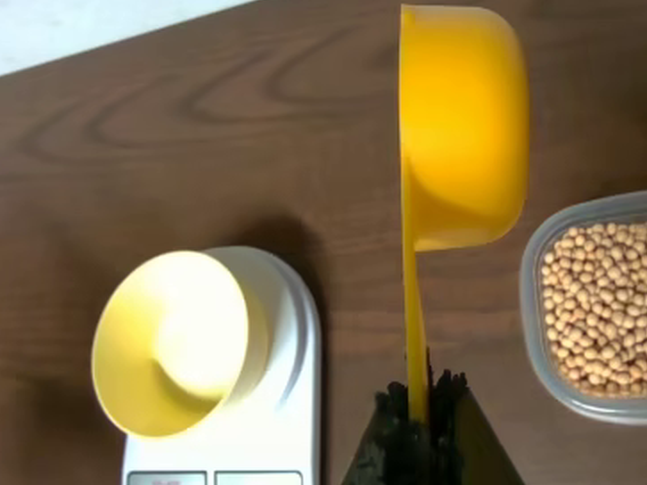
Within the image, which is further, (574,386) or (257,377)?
(257,377)

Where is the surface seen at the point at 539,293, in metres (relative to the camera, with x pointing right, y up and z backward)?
(0.120, -0.028, -0.309)

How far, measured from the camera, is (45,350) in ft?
1.79

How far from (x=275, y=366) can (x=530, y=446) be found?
174 millimetres

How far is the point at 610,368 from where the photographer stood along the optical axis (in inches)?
11.14

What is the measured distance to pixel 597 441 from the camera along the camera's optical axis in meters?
0.33

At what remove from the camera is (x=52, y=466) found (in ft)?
1.65

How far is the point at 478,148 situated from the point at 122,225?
49.6cm

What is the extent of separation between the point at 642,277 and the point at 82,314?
1.492ft

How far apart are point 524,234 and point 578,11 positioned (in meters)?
0.19

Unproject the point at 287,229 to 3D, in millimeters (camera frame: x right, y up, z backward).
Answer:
(-26, 11, -475)

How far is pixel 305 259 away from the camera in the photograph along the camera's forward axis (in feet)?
1.51

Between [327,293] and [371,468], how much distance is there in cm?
36.7

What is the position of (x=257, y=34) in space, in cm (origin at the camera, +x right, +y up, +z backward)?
(-6.0, 19.6, -55.6)

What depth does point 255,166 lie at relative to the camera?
1.669 feet

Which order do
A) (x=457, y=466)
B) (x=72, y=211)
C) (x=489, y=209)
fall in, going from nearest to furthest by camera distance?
(x=457, y=466) → (x=489, y=209) → (x=72, y=211)

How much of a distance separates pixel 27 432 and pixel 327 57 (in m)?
0.41

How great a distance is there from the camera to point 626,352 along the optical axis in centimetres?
28.6

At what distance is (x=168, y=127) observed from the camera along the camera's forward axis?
568 millimetres

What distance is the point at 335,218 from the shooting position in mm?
458

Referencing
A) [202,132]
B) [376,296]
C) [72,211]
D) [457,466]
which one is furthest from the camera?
[72,211]

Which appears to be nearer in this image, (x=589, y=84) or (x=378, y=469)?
(x=378, y=469)

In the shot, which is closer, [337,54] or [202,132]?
[337,54]
